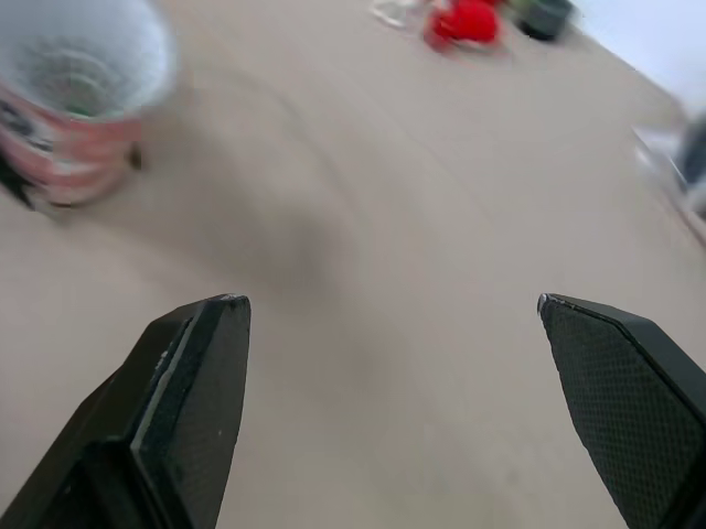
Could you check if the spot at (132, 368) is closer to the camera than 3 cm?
no
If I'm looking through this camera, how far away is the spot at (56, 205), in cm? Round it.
26
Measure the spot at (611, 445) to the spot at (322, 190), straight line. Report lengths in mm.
261
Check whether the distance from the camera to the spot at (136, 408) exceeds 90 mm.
no
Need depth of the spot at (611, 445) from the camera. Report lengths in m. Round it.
0.08
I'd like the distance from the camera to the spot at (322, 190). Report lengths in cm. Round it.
31
